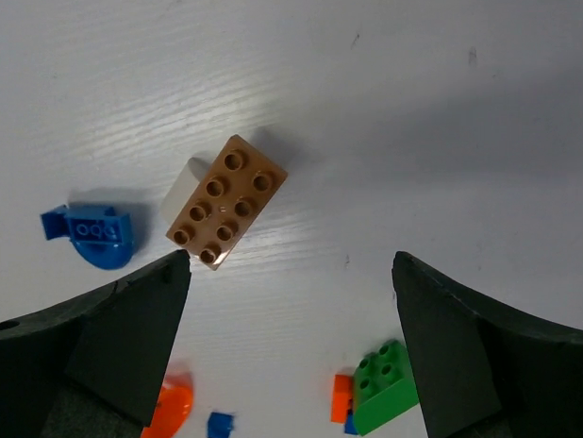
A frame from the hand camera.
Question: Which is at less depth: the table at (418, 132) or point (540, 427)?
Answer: point (540, 427)

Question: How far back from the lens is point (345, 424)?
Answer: 23.4 centimetres

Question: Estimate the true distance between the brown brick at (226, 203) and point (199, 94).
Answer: 5.9 centimetres

